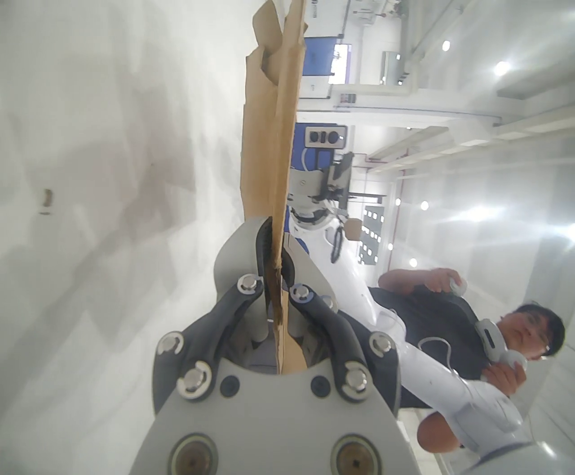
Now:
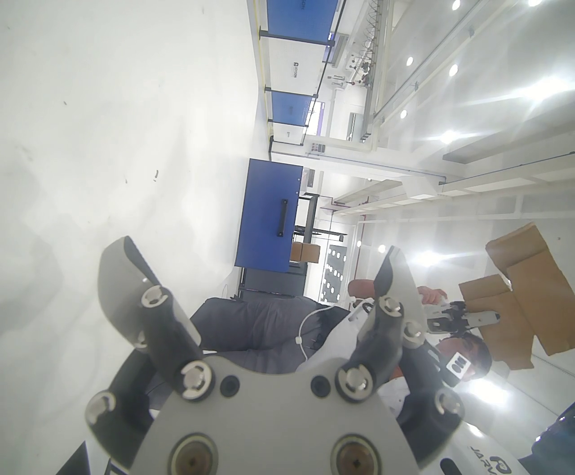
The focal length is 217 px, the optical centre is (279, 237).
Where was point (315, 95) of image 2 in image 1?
[340, 35]
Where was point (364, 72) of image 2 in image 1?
[396, 1]
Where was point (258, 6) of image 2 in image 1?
out of view
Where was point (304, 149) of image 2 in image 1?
[332, 102]
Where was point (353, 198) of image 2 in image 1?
[390, 152]
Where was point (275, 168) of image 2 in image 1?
[303, 130]
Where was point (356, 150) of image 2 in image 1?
[392, 95]
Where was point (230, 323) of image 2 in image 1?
hidden
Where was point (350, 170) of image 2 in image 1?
[386, 119]
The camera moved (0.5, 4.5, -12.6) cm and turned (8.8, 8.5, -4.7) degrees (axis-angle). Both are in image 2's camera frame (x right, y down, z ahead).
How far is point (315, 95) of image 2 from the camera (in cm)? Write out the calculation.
Same point in image 1: (340, 35)
Lens distortion: too large to triangulate
Estimated depth ≈ 416.3 cm
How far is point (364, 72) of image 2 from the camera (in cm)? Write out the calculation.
Same point in image 1: (396, 1)
Lens distortion: too large to triangulate
Estimated depth ≈ 539.4 cm
